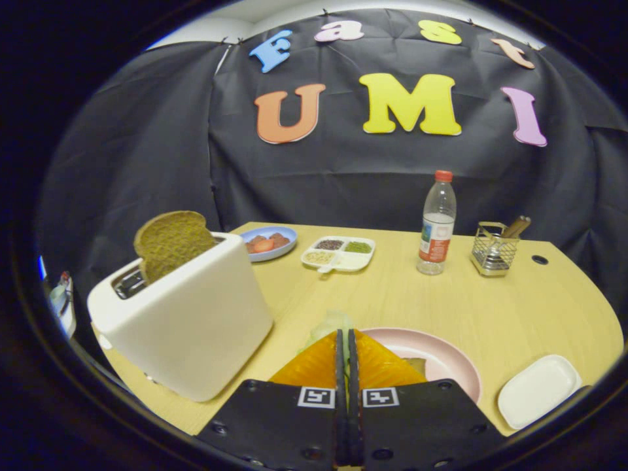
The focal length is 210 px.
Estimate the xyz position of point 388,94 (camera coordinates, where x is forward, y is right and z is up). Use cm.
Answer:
(54.9, 22.9, 58.3)

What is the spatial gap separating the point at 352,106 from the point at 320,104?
126 millimetres

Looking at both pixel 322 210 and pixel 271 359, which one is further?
pixel 322 210

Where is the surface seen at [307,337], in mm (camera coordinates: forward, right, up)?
(270, -15, -167)

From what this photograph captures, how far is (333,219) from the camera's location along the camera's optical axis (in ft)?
2.611

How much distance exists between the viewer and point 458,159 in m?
0.540

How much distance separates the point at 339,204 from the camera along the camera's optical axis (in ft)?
2.513

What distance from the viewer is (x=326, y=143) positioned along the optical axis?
0.703m

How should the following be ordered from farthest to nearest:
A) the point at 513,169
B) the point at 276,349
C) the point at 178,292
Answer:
the point at 513,169, the point at 276,349, the point at 178,292

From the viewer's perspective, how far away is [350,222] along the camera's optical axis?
775mm

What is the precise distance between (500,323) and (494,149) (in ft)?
2.151

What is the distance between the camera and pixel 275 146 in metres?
0.767

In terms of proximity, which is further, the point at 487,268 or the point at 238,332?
the point at 487,268

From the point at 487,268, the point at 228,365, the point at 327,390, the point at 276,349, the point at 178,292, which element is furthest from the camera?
the point at 487,268

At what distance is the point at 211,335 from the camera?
0.174m

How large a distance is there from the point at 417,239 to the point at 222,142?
0.892m

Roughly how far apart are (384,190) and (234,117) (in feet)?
2.460

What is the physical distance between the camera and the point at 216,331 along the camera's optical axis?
0.598ft

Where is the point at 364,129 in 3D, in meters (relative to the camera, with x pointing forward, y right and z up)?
(0.639, 0.160, 0.429)

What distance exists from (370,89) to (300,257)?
70.7cm

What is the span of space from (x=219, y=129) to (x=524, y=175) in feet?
4.135

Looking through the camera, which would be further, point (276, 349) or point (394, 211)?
point (394, 211)

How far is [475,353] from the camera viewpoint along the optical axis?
0.169 m
